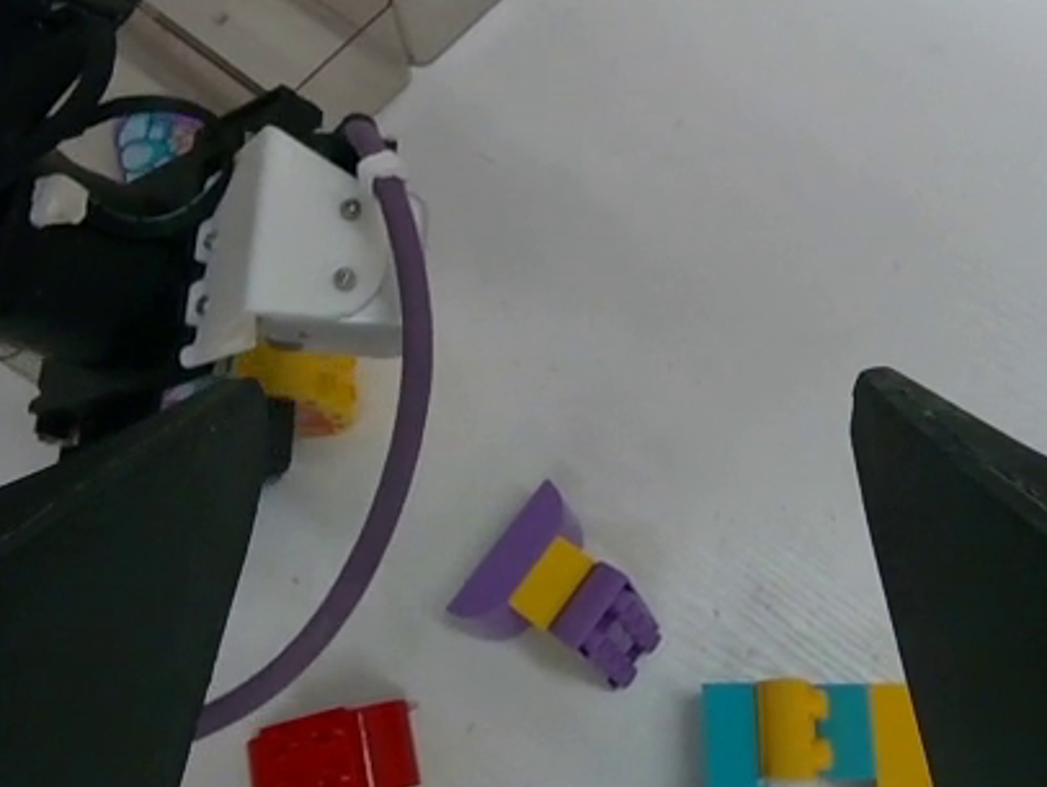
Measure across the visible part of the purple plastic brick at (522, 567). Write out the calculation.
Actual span ≈ 5.7 cm
Opposite edges: (477, 630), (565, 509)
Apparent span = √((565 − 477)² + (630 − 509)²) = 150 px
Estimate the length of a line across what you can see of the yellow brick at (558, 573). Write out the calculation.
Actual span ≈ 3.2 cm
Opposite edges: (524, 619), (577, 549)
Apparent span = √((577 − 524)² + (619 − 549)²) = 88 px
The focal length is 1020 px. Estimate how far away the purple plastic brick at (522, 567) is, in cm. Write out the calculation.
Distance from the camera = focal length × actual span / apparent span = 1020 × 5.7 / 150 = 38.8 cm
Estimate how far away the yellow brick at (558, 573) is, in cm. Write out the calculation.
Distance from the camera = focal length × actual span / apparent span = 1020 × 3.2 / 88 = 37.1 cm
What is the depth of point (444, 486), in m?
0.438
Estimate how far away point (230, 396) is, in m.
0.138
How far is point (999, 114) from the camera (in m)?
0.517
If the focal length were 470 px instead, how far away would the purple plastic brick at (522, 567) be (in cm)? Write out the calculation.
Distance from the camera = focal length × actual span / apparent span = 470 × 5.7 / 150 = 17.9 cm
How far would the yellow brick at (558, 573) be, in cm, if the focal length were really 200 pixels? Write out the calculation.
Distance from the camera = focal length × actual span / apparent span = 200 × 3.2 / 88 = 7.3 cm
